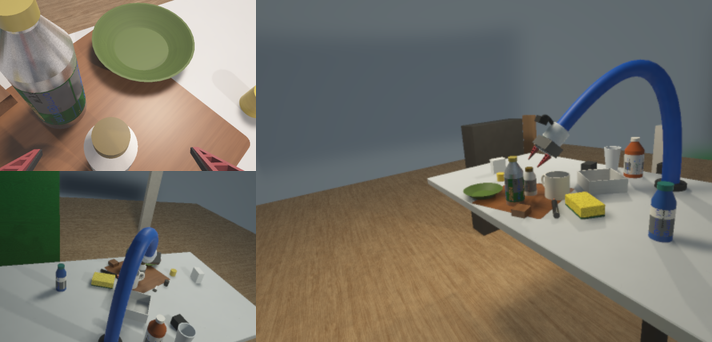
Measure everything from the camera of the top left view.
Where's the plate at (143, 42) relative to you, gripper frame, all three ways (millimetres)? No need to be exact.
right by 43, up by 66, forward by 214
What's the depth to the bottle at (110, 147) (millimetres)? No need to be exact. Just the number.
150
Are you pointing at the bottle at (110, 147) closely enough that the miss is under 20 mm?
yes
